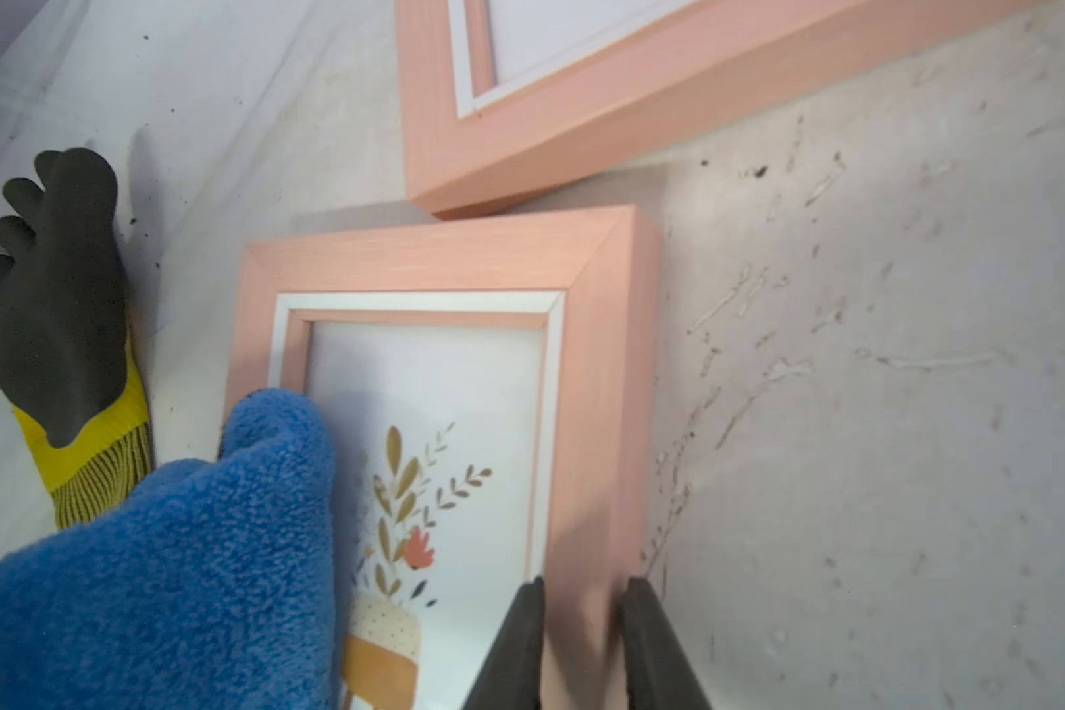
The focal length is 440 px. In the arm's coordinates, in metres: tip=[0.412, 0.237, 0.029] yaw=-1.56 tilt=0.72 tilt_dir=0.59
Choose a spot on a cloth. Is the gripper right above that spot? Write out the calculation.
Cloth: pixel (162, 583)
Spot straight below the gripper: (584, 609)
Gap right in the picture: about -0.100 m
Gap up in the picture: about -0.001 m
Picture right, in the arm's axes = (cos(yaw), sin(yaw)) = (cos(-1.56), sin(-1.56)) = (0.011, -1.000)
Picture up, in the arm's axes = (-sin(yaw), cos(yaw)) = (1.000, 0.011)
Move = gap right * picture right + gap up * picture up = -0.100 * (0.011, -1.000) + (-0.001) * (1.000, 0.011) = (-0.002, 0.100) m
New position = tip + move = (0.412, 0.237) + (-0.002, 0.100) = (0.410, 0.337) m
Distance to move = sqrt((-0.002)^2 + 0.100^2) = 0.100 m
Lined up (within 0.02 m)? 0.100 >= 0.02, so no
